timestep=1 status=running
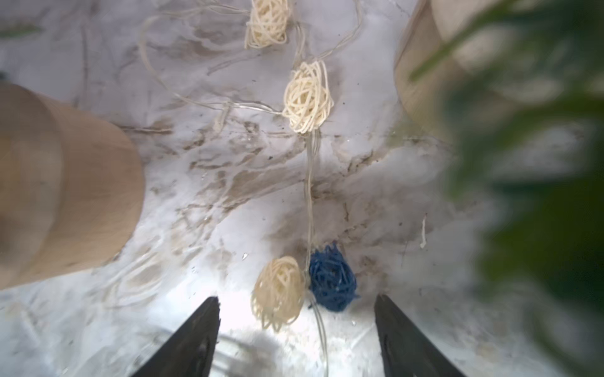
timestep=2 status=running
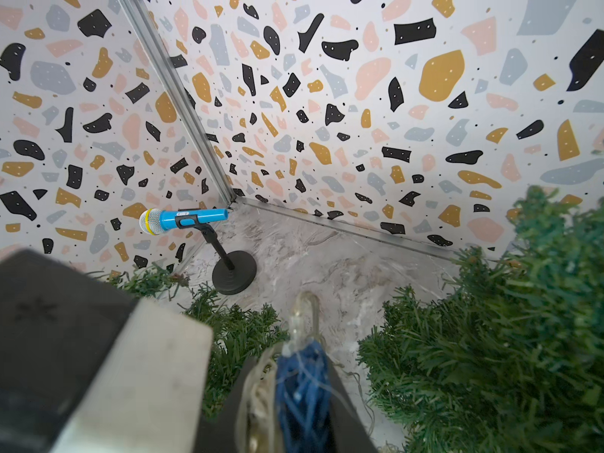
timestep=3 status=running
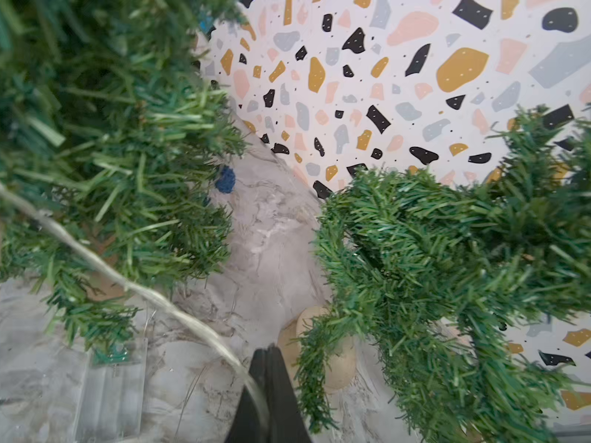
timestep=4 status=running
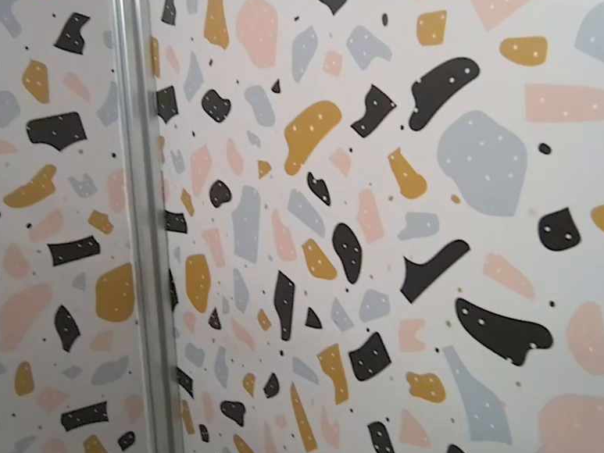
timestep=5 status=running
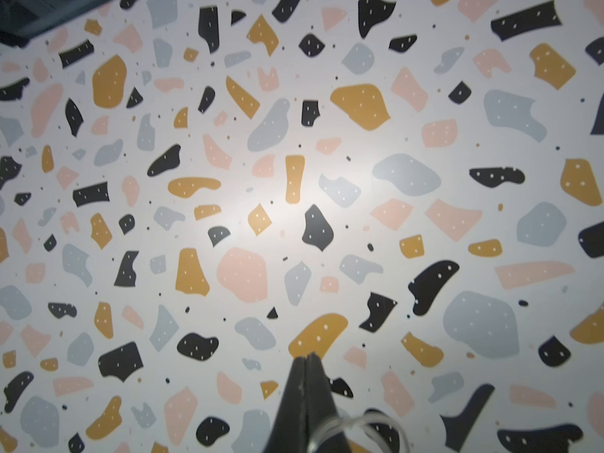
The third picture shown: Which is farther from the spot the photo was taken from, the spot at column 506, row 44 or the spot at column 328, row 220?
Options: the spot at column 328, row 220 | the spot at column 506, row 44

the spot at column 506, row 44

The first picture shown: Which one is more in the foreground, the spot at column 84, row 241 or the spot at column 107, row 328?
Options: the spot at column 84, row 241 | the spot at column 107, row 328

the spot at column 84, row 241

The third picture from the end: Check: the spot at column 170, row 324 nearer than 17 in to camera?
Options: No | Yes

Yes

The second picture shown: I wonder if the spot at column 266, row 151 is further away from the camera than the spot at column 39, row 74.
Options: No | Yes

Yes

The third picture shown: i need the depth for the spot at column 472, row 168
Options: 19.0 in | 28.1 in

19.0 in

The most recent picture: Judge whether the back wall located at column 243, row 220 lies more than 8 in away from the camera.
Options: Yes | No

Yes

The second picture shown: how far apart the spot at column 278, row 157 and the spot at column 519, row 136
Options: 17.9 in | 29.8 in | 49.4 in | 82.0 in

17.9 in

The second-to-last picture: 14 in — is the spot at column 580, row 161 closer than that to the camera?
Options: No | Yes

Yes

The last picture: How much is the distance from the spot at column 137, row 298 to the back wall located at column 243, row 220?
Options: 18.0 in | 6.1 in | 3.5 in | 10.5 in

6.1 in

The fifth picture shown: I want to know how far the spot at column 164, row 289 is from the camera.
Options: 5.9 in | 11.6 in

11.6 in

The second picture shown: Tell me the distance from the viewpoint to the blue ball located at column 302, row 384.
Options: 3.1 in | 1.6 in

3.1 in

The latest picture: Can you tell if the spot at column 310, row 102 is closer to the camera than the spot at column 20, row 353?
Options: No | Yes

Yes

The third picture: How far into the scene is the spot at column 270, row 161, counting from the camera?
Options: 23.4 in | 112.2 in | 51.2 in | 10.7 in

23.4 in

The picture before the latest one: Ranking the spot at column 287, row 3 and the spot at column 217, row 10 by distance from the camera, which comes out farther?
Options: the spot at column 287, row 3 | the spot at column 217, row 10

the spot at column 217, row 10

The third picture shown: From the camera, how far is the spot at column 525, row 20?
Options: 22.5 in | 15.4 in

15.4 in

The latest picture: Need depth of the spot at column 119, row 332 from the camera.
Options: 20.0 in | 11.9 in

11.9 in

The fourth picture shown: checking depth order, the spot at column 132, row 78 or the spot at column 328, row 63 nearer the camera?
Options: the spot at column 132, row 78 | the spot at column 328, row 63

the spot at column 328, row 63

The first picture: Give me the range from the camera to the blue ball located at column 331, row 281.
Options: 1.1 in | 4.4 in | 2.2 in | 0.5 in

4.4 in

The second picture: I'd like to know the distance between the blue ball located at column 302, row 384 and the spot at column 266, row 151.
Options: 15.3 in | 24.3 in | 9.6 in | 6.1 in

24.3 in

